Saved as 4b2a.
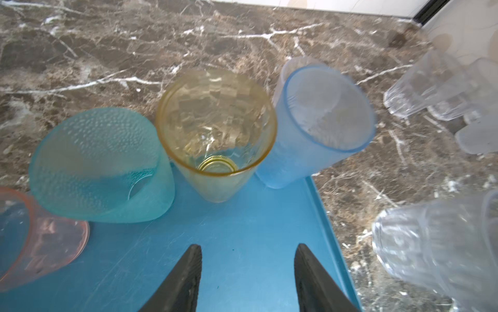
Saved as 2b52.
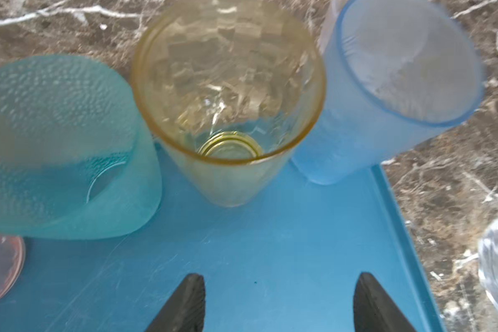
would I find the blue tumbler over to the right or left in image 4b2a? left
